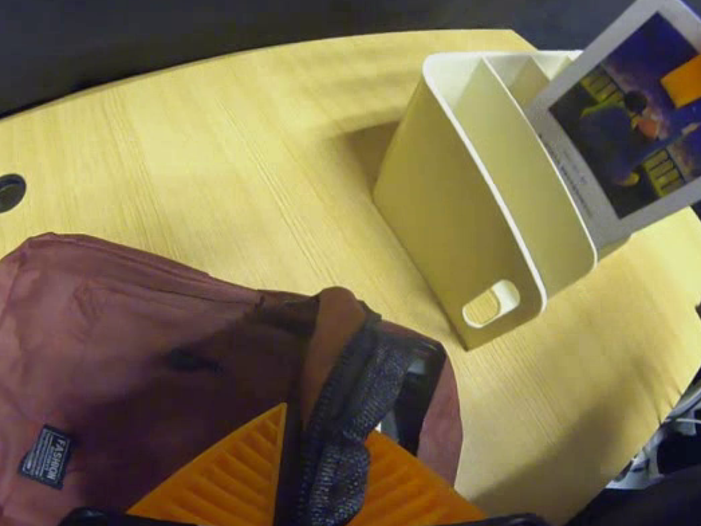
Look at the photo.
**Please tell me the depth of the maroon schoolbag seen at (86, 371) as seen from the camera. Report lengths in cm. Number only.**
27.1

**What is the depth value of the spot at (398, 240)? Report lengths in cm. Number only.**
46.6

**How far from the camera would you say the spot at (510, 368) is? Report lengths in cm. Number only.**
42.6

